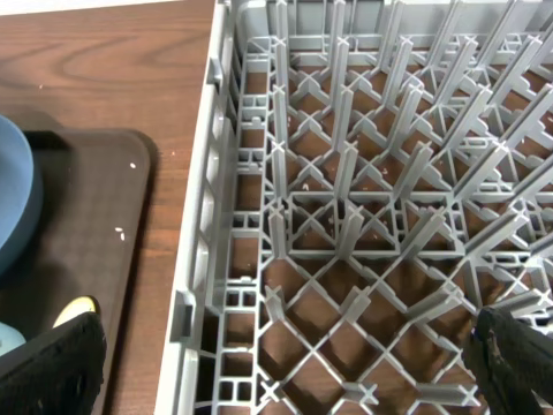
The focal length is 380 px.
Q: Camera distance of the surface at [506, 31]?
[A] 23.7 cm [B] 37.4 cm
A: [B]
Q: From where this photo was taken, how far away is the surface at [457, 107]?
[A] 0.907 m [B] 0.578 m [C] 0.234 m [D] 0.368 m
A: [D]
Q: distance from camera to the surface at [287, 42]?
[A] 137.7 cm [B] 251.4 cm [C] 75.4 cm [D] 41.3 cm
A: [D]
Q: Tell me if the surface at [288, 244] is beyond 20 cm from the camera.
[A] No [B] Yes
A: [B]
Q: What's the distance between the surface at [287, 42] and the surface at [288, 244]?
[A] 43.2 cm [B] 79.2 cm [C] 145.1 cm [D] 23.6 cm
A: [D]
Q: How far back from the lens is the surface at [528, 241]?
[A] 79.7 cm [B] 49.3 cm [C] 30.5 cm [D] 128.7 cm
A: [C]
